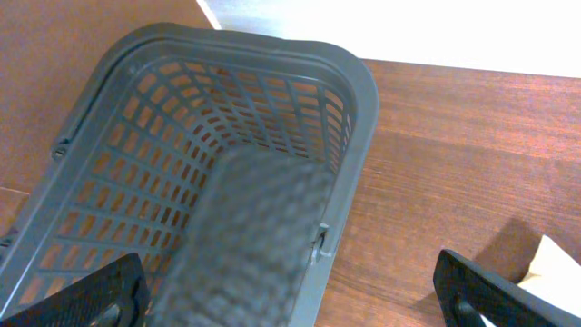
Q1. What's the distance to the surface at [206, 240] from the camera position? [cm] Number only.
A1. 50.1

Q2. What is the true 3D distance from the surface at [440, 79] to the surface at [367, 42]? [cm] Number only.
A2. 15.0

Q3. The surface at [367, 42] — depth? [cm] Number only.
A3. 54.5

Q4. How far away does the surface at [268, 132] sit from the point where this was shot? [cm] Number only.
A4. 45.7

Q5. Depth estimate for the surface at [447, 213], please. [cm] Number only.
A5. 45.5

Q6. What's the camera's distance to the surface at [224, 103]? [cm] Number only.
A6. 42.2

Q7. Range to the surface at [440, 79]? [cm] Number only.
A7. 53.1

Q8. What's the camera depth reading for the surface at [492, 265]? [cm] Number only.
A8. 41.7

